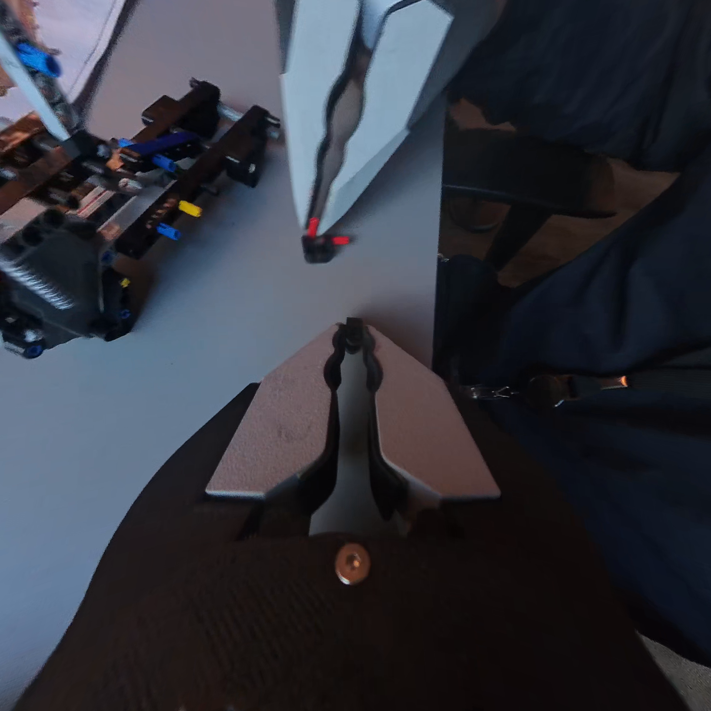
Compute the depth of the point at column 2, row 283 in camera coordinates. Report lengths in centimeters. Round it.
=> 10 centimeters
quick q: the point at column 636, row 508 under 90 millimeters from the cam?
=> no
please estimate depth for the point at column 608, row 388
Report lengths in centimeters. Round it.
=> 20 centimeters
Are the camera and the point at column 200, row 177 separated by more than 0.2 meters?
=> no
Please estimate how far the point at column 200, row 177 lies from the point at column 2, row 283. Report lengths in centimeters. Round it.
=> 9 centimeters
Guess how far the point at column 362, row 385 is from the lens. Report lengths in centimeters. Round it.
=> 16 centimeters
